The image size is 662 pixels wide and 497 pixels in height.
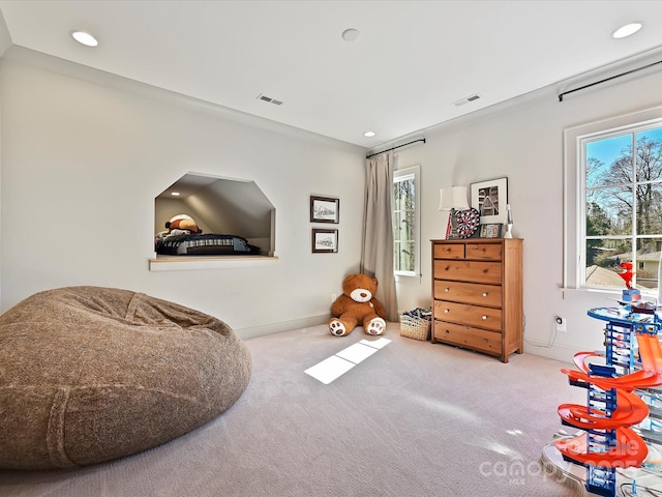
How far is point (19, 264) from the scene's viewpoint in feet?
7.84

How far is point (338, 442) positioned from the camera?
1.67m

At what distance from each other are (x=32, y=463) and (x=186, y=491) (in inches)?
26.5

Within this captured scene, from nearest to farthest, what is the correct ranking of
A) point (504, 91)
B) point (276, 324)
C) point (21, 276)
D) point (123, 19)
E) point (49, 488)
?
point (49, 488) < point (123, 19) < point (21, 276) < point (504, 91) < point (276, 324)

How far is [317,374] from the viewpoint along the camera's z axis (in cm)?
256

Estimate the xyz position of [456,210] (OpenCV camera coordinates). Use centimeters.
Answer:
(140, -42, 354)

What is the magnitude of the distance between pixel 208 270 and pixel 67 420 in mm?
2012

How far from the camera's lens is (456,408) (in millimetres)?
2008

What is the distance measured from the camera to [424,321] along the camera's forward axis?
3.46 metres

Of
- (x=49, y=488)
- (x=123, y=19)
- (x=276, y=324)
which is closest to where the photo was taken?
(x=49, y=488)

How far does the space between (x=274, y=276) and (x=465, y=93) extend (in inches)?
107

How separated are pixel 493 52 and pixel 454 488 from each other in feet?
8.82

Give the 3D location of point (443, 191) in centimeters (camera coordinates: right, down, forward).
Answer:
(120, -62, 342)

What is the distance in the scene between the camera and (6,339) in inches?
60.1

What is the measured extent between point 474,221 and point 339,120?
1.83m

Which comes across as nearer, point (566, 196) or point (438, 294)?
point (566, 196)

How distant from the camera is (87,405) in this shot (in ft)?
4.55

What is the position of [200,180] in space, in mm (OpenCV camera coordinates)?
(-1635, -847, 3984)

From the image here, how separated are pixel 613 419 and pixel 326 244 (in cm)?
327

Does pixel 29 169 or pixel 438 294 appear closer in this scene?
pixel 29 169

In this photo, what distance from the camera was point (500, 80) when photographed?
8.82ft

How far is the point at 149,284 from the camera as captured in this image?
295 cm

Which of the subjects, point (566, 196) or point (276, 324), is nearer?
point (566, 196)
